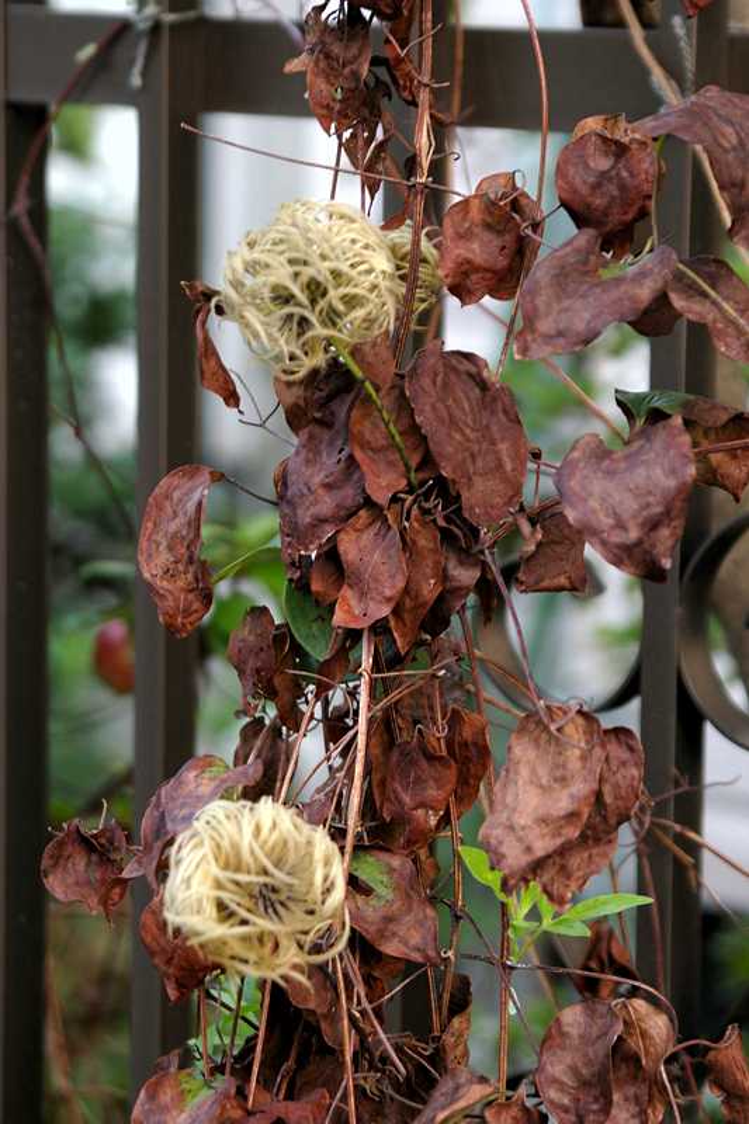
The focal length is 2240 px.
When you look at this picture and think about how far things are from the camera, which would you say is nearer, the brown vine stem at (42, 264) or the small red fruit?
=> the brown vine stem
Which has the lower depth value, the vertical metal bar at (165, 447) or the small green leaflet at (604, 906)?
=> the small green leaflet
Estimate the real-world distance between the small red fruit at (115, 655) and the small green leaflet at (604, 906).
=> 0.464 m
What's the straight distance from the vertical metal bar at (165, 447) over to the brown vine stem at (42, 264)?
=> 0.091 m
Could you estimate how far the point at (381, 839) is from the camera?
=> 0.578 m
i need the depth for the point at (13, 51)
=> 0.793 m
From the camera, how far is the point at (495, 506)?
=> 0.553 m
